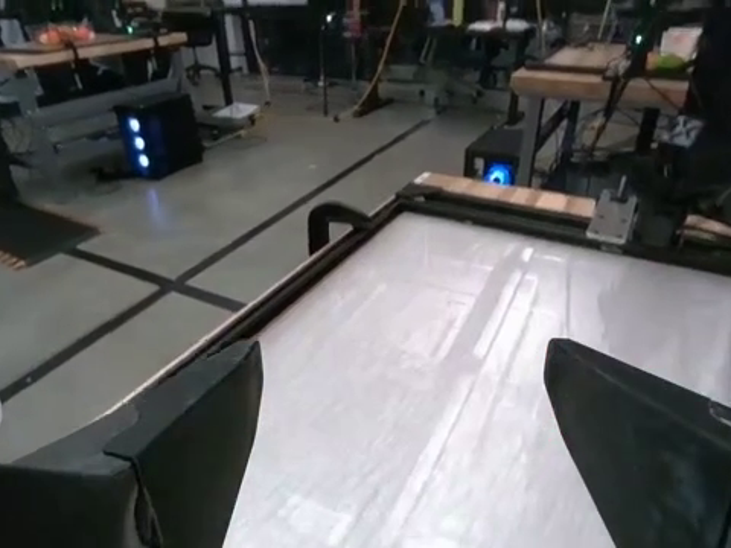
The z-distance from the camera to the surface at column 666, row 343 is fifty-one centimetres.
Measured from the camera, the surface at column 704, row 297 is fifty-eight centimetres away.
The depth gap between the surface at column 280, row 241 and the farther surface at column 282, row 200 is forty-six centimetres.
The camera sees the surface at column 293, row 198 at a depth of three hundred six centimetres.
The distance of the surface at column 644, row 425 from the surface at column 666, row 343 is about fifty-two centimetres.
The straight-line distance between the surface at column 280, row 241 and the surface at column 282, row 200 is fifty-four centimetres.
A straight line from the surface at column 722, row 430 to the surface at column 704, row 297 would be sixty-three centimetres long.
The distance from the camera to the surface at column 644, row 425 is seven centimetres.
